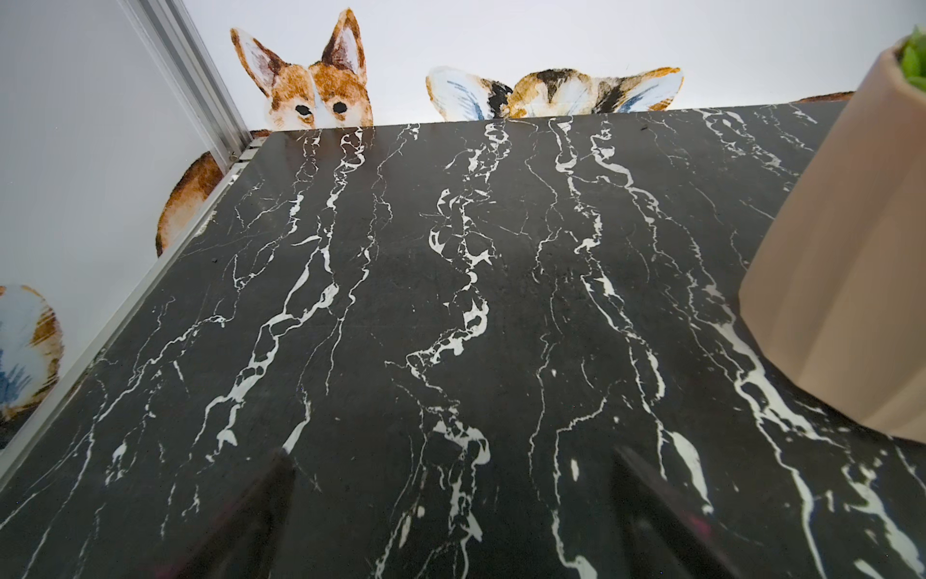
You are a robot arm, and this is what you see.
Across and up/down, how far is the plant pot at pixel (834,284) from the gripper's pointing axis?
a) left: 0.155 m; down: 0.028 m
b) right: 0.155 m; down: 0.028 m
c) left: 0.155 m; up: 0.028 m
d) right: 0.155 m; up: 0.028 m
d
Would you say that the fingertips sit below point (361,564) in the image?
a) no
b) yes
a
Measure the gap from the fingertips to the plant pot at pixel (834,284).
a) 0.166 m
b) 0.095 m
a
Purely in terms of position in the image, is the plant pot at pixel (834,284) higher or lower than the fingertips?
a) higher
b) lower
a
